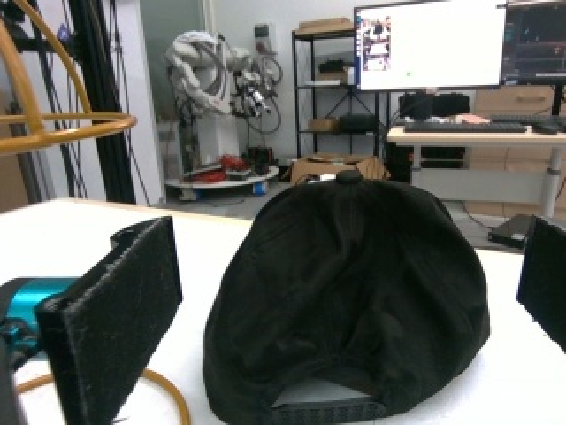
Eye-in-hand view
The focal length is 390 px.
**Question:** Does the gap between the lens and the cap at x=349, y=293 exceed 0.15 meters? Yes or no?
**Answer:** yes

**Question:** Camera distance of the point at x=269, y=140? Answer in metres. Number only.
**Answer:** 3.83

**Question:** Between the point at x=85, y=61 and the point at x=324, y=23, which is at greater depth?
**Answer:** point at x=324, y=23

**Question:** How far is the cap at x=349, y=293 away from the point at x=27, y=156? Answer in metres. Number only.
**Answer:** 2.16

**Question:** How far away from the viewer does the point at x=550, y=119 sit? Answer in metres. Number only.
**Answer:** 1.52

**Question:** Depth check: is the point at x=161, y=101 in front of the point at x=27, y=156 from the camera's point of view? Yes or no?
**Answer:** no

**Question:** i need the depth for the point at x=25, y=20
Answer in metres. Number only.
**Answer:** 1.25

